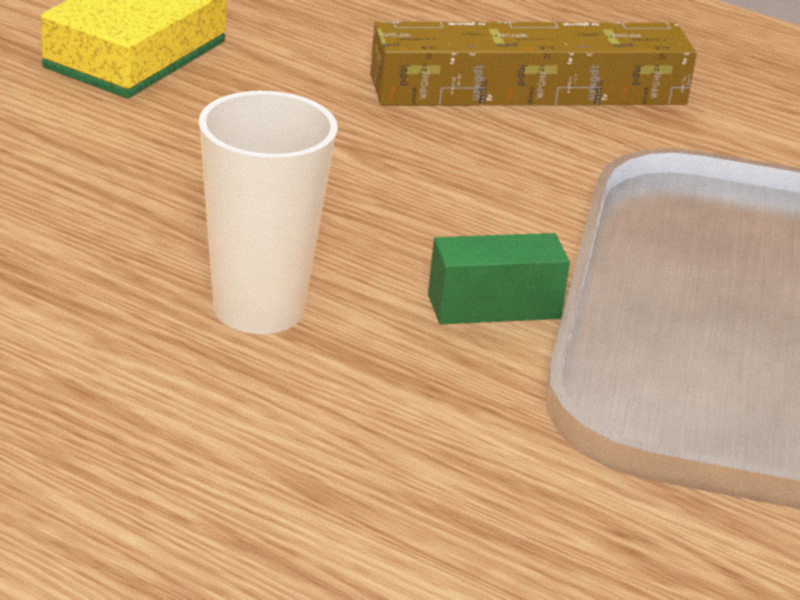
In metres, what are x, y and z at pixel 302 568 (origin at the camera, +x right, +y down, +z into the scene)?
(-0.042, 0.115, 0.825)

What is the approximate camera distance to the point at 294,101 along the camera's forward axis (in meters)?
0.954

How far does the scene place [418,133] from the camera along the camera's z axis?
3.803ft

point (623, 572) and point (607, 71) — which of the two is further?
point (607, 71)

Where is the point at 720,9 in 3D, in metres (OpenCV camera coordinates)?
(0.224, -0.203, 1.347)

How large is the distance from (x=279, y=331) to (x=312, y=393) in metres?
0.054

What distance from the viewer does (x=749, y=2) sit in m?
2.867

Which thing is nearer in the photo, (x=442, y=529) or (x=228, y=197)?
(x=442, y=529)

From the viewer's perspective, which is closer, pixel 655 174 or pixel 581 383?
pixel 581 383

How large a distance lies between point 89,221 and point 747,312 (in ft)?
1.167

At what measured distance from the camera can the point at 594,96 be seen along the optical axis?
1.205 metres

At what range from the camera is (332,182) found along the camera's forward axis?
110.2cm

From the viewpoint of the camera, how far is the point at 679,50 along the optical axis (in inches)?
47.20

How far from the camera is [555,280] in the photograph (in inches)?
38.89

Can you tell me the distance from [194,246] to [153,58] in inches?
7.35

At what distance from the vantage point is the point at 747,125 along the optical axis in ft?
3.949

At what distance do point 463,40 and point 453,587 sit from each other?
0.459 metres

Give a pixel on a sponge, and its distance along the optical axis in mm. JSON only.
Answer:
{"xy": [128, 40], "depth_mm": 1148}
